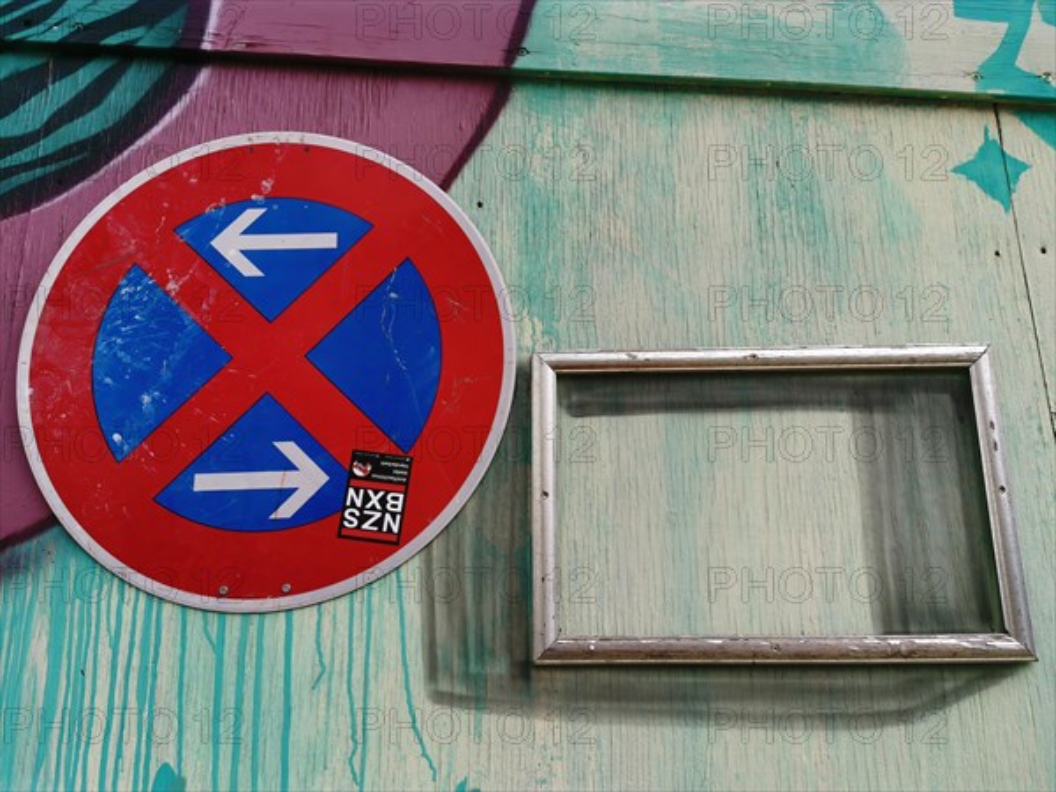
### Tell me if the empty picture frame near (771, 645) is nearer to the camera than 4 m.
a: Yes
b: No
a

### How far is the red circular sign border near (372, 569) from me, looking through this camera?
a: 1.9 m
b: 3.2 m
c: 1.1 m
a

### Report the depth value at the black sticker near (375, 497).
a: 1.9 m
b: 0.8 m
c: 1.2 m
a

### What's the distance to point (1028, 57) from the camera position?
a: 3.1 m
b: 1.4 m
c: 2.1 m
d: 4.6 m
c

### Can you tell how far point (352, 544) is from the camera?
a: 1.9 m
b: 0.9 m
a

